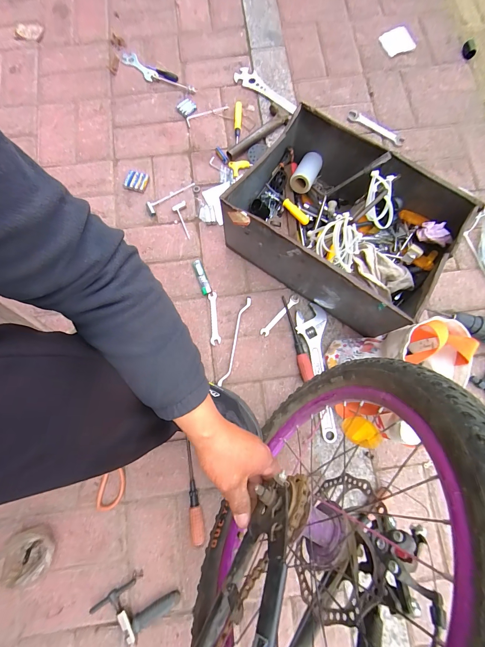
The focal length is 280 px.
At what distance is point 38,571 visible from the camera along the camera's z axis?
49.3 centimetres

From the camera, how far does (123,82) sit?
757 millimetres

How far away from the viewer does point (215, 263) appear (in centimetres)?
66.3

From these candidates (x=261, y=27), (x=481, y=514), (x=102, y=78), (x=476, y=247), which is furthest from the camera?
(x=261, y=27)

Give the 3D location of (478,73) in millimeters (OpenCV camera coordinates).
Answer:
(625, -662, 736)

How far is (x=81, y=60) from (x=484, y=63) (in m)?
1.096

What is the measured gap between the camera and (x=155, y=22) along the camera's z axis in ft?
2.742

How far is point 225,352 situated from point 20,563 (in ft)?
1.766

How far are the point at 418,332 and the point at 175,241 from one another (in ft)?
1.827

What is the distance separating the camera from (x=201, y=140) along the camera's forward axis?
725 millimetres

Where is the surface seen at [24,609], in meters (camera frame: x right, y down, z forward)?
(-0.398, 0.522, 0.507)

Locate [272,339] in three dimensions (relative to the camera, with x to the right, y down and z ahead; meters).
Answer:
(0.067, 0.036, 0.626)

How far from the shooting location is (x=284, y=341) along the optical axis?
62.2cm

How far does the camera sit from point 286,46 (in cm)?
82.0

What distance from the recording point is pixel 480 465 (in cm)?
20.5

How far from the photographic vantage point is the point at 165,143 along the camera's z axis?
0.735 metres

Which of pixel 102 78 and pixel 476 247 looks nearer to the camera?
pixel 476 247

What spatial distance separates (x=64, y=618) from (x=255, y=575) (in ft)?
1.543

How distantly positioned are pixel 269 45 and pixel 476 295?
922mm

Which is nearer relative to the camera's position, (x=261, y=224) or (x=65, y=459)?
(x=65, y=459)

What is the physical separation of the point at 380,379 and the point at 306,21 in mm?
1047

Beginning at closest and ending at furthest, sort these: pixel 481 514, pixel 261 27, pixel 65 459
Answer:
pixel 481 514 → pixel 65 459 → pixel 261 27

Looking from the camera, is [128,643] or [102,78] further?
[102,78]
